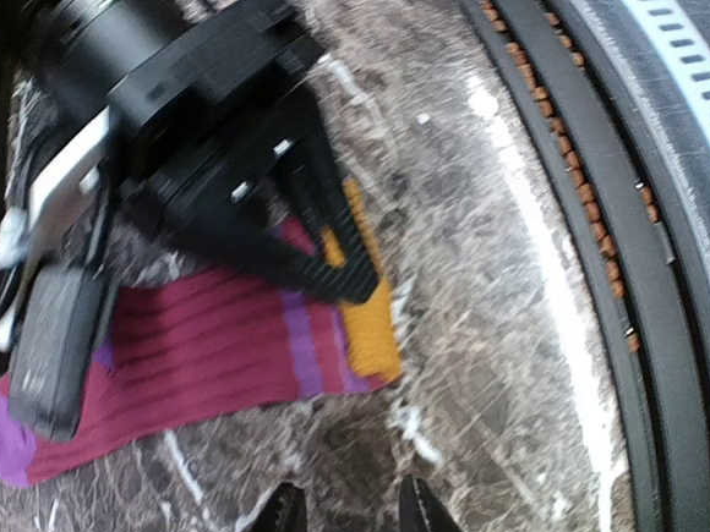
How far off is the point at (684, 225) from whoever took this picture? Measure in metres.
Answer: The camera sees the point at (684, 225) at a depth of 0.144 metres.
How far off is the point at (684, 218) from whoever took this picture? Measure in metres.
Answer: The camera sees the point at (684, 218) at a depth of 0.144 metres.
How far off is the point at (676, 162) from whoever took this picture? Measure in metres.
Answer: The camera sees the point at (676, 162) at a depth of 0.146 metres.
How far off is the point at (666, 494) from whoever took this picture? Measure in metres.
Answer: The camera sees the point at (666, 494) at a depth of 0.128 metres.
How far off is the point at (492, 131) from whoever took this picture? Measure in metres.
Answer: The camera sees the point at (492, 131) at a depth of 0.172 metres.
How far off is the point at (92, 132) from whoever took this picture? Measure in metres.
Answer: The camera sees the point at (92, 132) at a depth of 0.094 metres.
